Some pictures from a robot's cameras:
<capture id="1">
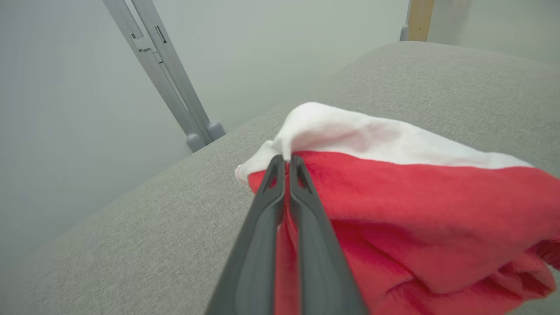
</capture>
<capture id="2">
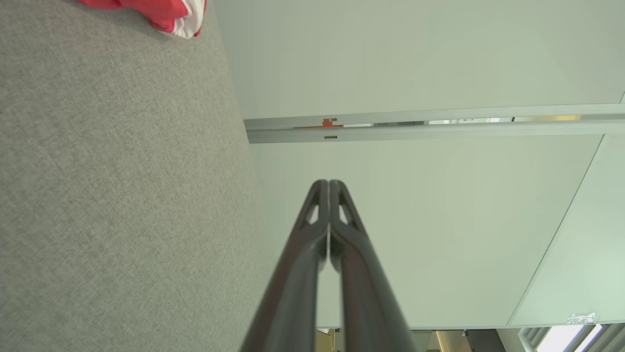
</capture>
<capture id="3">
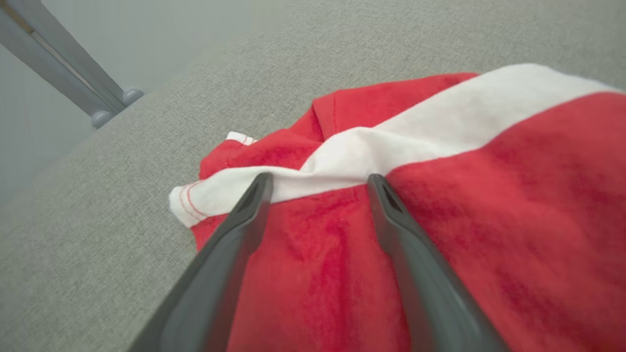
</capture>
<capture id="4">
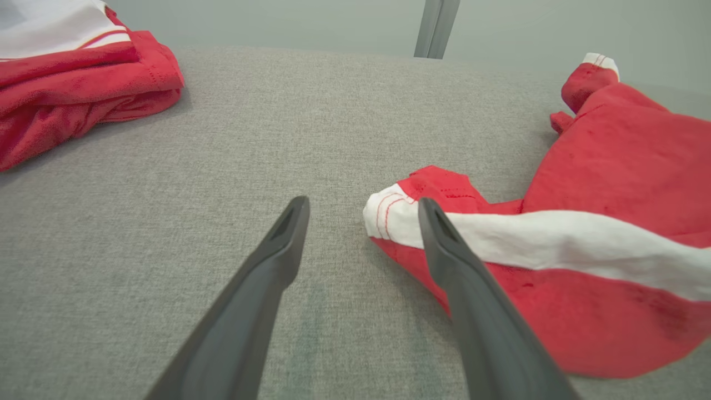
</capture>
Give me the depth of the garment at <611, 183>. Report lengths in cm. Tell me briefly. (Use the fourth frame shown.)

Looking through the camera, the garment at <611, 183> is about 14.2 centimeters away.

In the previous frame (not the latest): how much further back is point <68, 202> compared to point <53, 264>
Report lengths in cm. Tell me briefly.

The depth of point <68, 202> exceeds that of point <53, 264> by 2.5 centimeters.

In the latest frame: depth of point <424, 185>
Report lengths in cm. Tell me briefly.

The estimated depth of point <424, 185> from the camera is 16.9 centimeters.

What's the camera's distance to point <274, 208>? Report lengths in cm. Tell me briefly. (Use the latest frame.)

From where the picture was taken, point <274, 208> is about 17.4 centimeters away.

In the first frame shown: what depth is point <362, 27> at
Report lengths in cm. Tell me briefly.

The z-distance from the camera to point <362, 27> is 77.7 centimeters.

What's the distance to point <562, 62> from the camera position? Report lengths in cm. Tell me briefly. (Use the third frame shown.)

Point <562, 62> appears at a camera distance of 19.0 centimeters.

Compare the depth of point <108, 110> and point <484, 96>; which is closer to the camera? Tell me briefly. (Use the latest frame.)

Looking at point <108, 110> and point <484, 96>, what sits nearer the lens is point <108, 110>.

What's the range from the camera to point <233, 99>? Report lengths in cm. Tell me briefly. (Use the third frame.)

Relative to the camera, point <233, 99> sits at a depth of 19.7 centimeters.

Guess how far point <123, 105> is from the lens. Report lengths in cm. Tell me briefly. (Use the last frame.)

The camera is separated from point <123, 105> by 21.3 centimeters.

